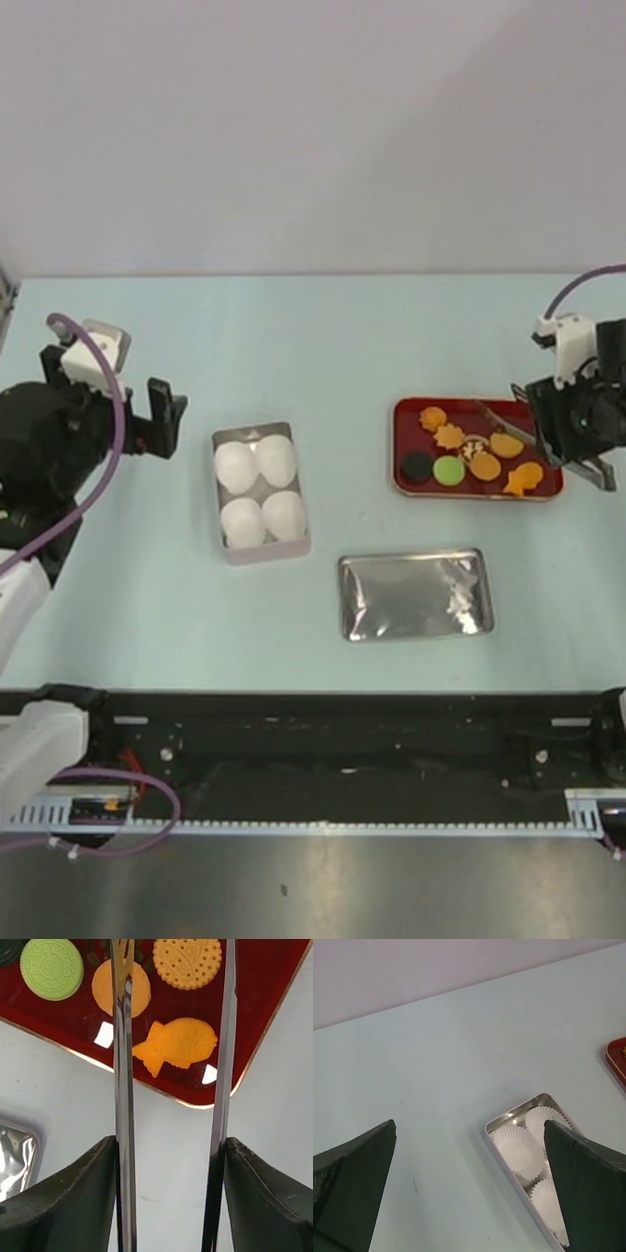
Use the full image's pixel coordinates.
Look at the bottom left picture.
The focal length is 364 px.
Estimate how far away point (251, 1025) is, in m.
0.271
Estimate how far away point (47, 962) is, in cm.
25.3
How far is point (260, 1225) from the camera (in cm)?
8.4
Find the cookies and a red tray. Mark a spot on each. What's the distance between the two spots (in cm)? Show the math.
Cookies: at (187, 953), depth ≈ 25.1 cm
Red tray: at (265, 1006), depth ≈ 26.6 cm
Gap in the image plane ≈ 6.7 cm
Depth gap = 26.6 - 25.1 = 1.5 cm
Distance = √(gap in the image plane² + depth gap²) = √(6.7² + 1.5²) = 6.9 cm
